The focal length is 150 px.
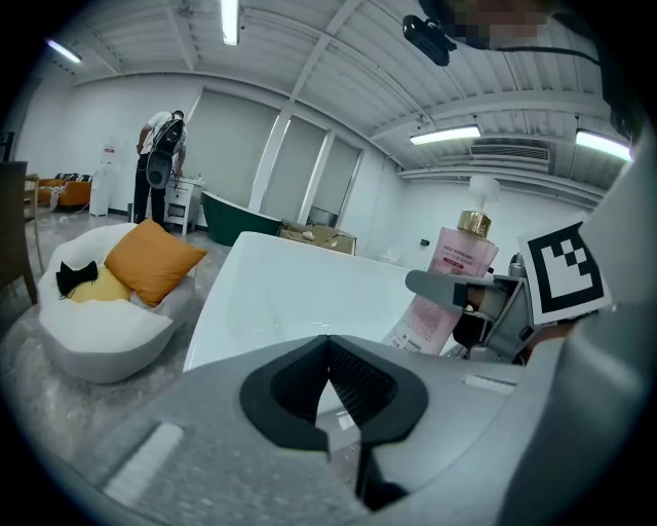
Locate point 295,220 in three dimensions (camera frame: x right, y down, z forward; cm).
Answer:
(-70.2, -84.5, 320.6)

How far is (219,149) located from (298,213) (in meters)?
2.011

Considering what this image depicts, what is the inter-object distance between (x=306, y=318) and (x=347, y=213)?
3095 millimetres

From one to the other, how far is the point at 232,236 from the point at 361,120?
130.81 inches

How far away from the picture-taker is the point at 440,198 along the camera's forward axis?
296.2cm

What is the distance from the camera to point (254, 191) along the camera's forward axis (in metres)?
2.652

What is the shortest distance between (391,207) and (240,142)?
3822mm

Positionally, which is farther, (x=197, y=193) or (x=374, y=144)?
(x=374, y=144)

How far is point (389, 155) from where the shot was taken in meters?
3.156

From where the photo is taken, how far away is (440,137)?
67.91 inches

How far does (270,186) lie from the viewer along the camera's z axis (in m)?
2.784

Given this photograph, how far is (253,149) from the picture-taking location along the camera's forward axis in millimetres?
2404

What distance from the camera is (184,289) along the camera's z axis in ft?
1.933

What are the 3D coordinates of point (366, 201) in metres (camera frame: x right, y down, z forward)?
(0.951, -1.423, 3.597)

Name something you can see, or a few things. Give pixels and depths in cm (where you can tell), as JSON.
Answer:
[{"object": "bottle", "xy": [466, 250]}, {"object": "bathtub", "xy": [299, 289], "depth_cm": 81.1}]

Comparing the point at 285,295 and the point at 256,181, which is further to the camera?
the point at 256,181

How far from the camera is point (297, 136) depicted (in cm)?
260.0

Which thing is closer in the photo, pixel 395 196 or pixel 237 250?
pixel 237 250
